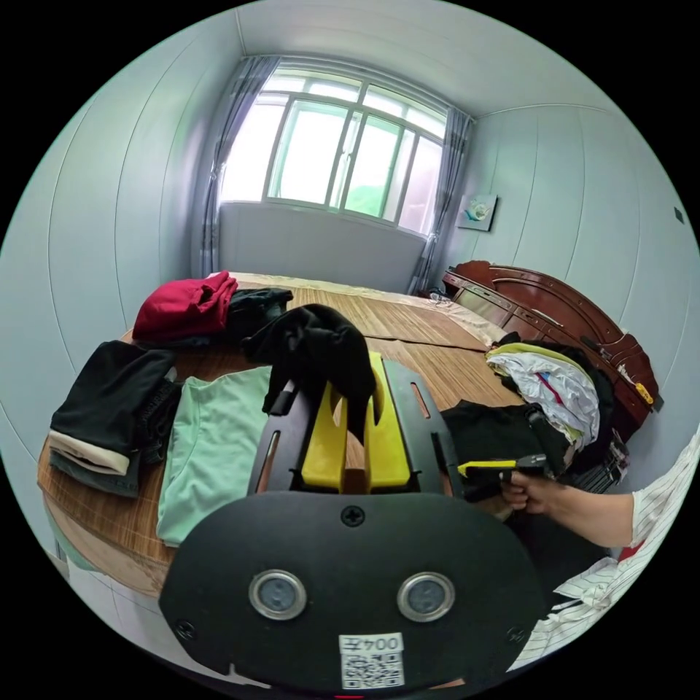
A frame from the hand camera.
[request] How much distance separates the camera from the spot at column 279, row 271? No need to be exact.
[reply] 2.4 meters.
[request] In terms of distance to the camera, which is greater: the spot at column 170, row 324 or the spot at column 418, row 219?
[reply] The spot at column 418, row 219.
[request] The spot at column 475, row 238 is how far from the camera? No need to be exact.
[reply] 2.2 meters.
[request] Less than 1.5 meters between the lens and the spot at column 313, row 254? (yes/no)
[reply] No.
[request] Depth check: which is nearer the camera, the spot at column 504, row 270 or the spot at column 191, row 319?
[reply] The spot at column 191, row 319.
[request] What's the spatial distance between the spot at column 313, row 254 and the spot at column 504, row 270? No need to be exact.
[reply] 2.3 meters.
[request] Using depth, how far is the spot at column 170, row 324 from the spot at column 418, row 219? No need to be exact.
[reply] 3.3 meters.
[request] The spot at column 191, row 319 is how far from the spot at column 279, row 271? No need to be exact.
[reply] 2.2 meters.
